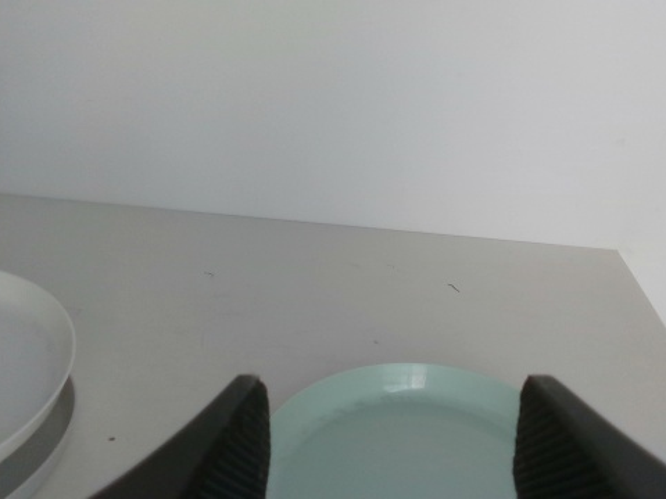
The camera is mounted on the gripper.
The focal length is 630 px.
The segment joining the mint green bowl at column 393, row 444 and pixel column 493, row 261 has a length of 11.4 inches.
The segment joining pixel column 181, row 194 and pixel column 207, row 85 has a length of 4.9 inches.
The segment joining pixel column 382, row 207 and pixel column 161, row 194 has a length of 9.4 inches.
